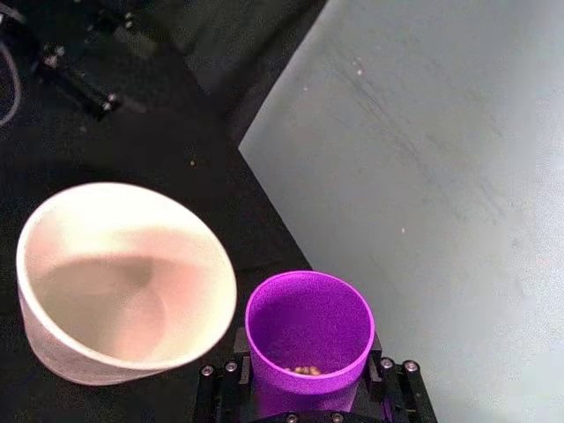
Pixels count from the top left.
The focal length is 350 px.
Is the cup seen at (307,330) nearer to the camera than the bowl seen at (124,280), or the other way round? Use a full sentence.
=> Of the bowl seen at (124,280) and the cup seen at (307,330), the one in front from the camera's view is the cup.
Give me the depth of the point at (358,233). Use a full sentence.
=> From the look of it, the point at (358,233) is 765 mm from the camera.
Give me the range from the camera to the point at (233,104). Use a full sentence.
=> Measured from the camera, the point at (233,104) is 847 mm away.
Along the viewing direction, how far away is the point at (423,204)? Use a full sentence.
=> From the lens, the point at (423,204) is about 675 mm away.
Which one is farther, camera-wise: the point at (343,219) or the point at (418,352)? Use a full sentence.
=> Of the point at (343,219) and the point at (418,352), the one with the larger depth is the point at (343,219).
